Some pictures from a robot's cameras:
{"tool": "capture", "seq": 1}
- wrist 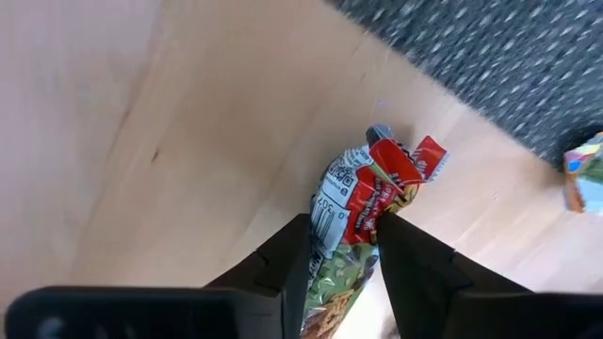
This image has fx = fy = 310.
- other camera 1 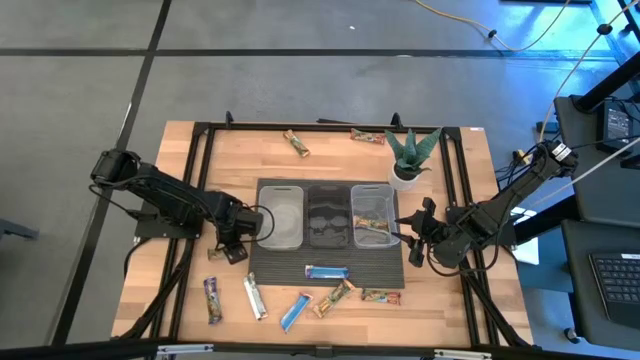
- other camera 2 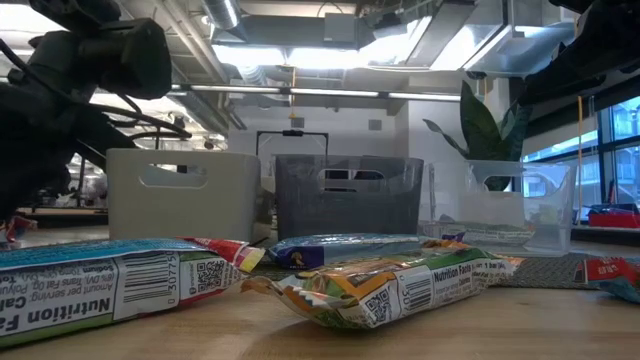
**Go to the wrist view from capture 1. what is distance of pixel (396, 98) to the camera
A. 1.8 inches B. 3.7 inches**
B. 3.7 inches

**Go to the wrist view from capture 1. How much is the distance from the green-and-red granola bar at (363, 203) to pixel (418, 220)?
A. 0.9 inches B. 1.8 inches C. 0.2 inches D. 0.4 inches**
B. 1.8 inches

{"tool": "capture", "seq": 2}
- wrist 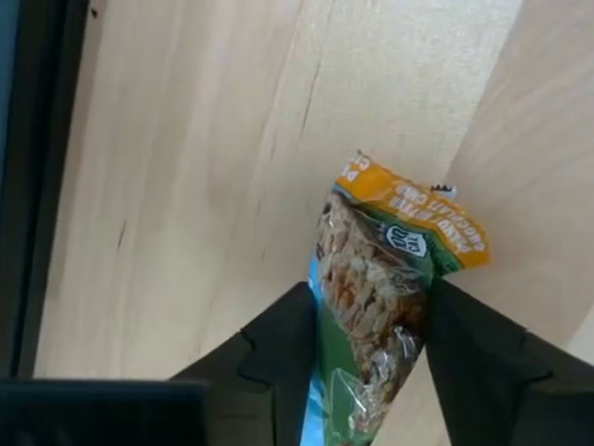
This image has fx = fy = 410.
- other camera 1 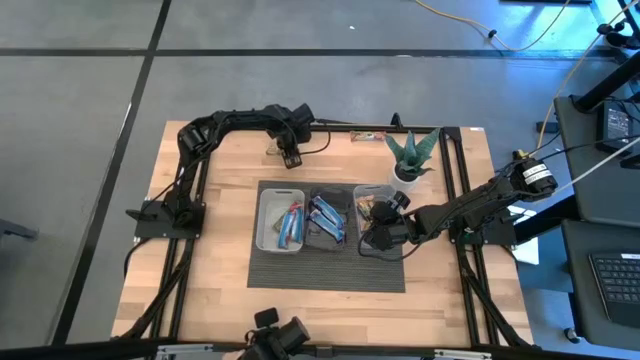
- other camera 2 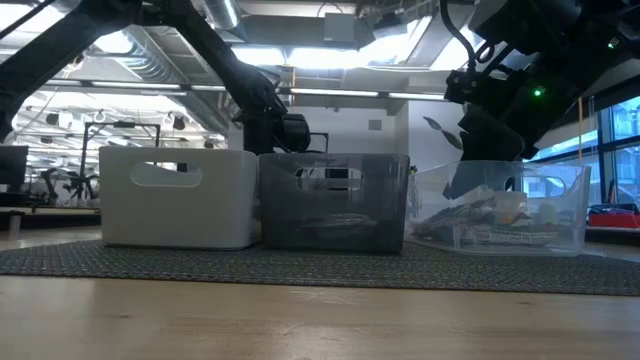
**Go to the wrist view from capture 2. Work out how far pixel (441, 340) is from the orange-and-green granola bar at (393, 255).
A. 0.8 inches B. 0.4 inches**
A. 0.8 inches

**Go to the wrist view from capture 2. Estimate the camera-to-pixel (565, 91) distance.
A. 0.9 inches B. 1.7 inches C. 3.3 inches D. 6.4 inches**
C. 3.3 inches

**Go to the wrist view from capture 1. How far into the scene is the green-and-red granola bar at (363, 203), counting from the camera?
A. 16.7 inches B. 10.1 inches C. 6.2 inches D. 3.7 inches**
D. 3.7 inches

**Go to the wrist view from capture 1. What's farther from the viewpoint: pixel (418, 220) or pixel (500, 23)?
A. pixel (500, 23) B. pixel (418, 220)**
B. pixel (418, 220)

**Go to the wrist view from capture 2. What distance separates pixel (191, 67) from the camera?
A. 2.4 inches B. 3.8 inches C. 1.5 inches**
B. 3.8 inches

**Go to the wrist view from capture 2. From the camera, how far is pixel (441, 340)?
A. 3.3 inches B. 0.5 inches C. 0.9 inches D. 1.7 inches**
A. 3.3 inches

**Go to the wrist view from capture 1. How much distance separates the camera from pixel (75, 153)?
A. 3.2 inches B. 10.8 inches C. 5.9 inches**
A. 3.2 inches

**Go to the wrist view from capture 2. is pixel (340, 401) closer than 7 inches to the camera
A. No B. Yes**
B. Yes

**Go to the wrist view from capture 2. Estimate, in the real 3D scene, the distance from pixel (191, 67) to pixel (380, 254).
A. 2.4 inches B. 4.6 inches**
A. 2.4 inches

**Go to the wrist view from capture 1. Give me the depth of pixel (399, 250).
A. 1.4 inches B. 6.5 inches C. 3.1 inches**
C. 3.1 inches

